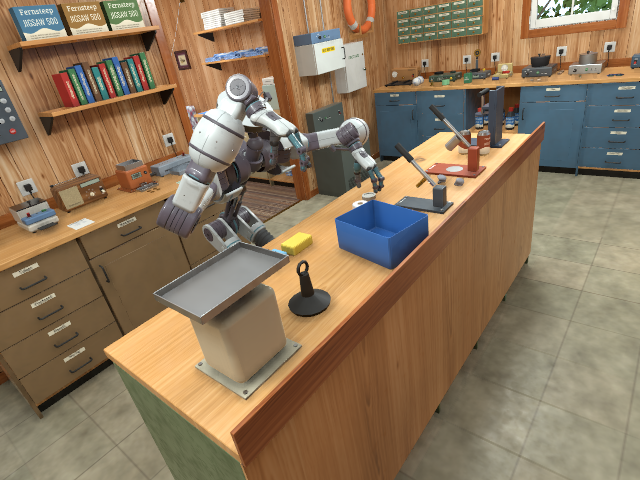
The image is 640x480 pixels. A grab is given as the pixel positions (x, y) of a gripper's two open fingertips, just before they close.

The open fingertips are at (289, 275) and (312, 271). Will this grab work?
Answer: Yes

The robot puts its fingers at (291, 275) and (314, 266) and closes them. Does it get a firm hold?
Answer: Yes

